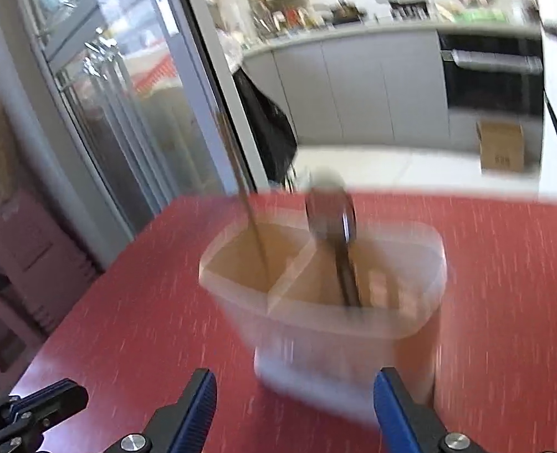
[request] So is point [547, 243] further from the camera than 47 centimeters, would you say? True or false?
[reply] False.
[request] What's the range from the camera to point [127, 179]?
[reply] Point [127, 179] is at a depth of 101.5 centimeters.
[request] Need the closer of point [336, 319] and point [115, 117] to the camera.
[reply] Of point [336, 319] and point [115, 117], the shallower in depth is point [336, 319].
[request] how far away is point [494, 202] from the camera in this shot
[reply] In this image, the depth of point [494, 202] is roughly 41.1 centimeters.
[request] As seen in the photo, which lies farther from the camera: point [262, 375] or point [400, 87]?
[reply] Of point [262, 375] and point [400, 87], the camera is farther from point [400, 87].
